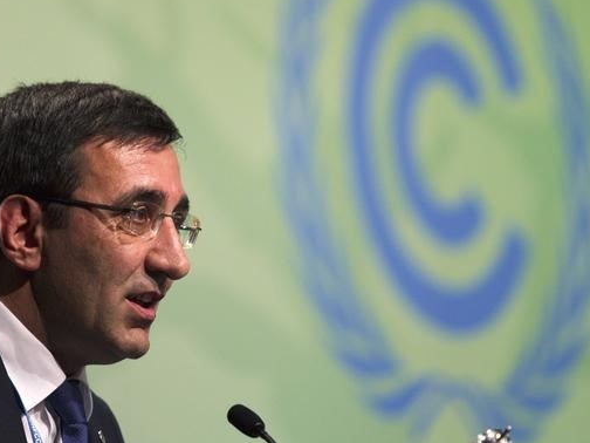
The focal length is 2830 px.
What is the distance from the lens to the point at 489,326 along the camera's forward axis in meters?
7.87

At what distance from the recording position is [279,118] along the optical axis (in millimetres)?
6943

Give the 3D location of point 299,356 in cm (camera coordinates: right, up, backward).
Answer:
(1, -33, -688)

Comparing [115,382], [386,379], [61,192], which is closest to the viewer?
[61,192]

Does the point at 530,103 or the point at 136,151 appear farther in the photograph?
the point at 530,103

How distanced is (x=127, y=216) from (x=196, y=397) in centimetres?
178

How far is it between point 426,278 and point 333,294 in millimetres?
615

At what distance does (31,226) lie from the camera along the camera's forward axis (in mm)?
4665

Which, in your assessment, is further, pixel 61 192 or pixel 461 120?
pixel 461 120

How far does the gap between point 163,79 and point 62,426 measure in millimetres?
1842

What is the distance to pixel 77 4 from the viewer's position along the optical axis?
6125 millimetres

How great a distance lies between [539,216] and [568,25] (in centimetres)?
66

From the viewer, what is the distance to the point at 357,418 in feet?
23.3

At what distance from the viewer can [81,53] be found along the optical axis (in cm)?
614

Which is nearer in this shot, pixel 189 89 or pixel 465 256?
pixel 189 89

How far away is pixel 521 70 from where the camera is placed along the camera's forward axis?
829cm

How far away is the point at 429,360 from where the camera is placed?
751 centimetres

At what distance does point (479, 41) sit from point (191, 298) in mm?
1976

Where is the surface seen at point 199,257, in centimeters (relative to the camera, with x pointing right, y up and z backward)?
(-22, -8, -649)

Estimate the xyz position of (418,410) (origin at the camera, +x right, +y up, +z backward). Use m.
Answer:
(0.32, -0.49, -7.41)

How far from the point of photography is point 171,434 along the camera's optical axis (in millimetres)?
6296

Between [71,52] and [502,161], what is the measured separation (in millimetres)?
2292

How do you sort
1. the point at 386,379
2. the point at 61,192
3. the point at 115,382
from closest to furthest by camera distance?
the point at 61,192 → the point at 115,382 → the point at 386,379
